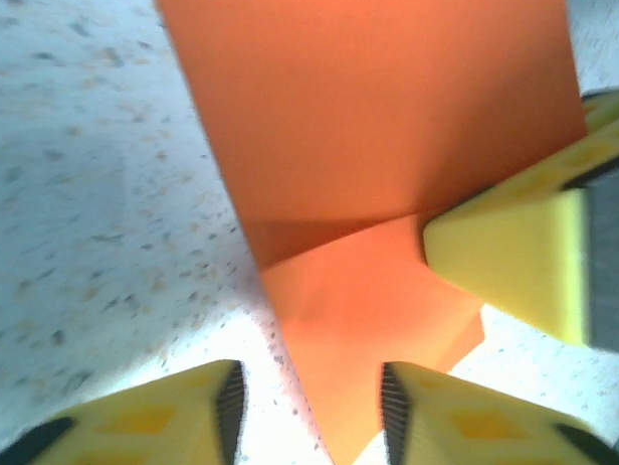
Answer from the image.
In camera coordinates, the sheet seen at [388, 106] has a depth of 5 inches.
The distance from the camera to pixel [367, 204] comes out to 5 inches.
Of pixel [121, 239] and pixel [267, 265], the one with the larger depth is pixel [267, 265].
From the lens, pixel [583, 125] is about 4 inches away.
